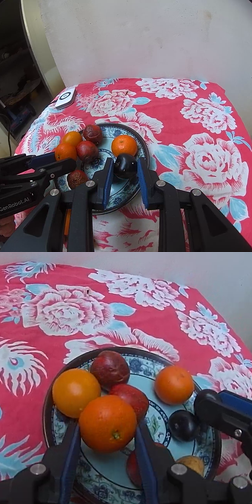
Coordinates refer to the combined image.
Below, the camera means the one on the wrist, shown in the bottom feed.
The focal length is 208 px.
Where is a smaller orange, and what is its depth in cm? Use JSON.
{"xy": [173, 384], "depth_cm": 16.3}
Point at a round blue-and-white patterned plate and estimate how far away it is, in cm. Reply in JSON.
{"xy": [211, 451], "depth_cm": 15.0}
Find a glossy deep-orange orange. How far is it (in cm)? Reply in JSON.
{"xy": [107, 423], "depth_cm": 10.9}
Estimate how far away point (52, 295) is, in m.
0.251
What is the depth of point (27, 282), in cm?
25.8
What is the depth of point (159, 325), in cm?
27.0
